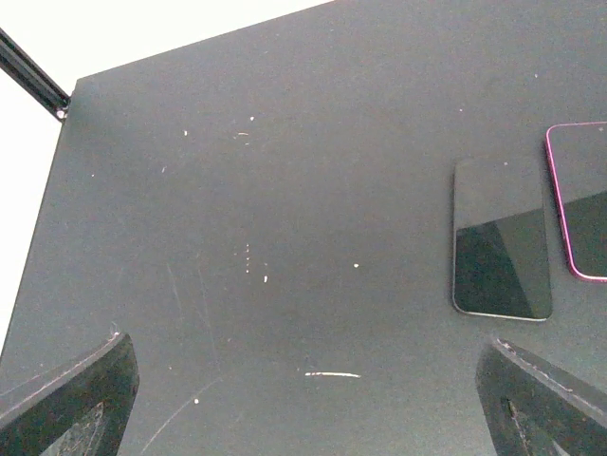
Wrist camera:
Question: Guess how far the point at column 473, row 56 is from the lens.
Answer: From where the picture was taken, the point at column 473, row 56 is about 409 mm away.

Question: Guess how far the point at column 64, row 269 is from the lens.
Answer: From where the picture was taken, the point at column 64, row 269 is about 397 mm away.

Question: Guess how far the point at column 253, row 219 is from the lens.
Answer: From where the picture was taken, the point at column 253, row 219 is about 372 mm away.

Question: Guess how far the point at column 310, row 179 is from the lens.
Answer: From where the picture was taken, the point at column 310, row 179 is about 380 mm away.

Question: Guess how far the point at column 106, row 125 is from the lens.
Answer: From where the picture was taken, the point at column 106, row 125 is about 496 mm away.

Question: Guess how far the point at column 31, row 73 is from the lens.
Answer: From where the picture was taken, the point at column 31, row 73 is about 526 mm away.

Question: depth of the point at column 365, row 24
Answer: The point at column 365, row 24 sits 475 mm from the camera.

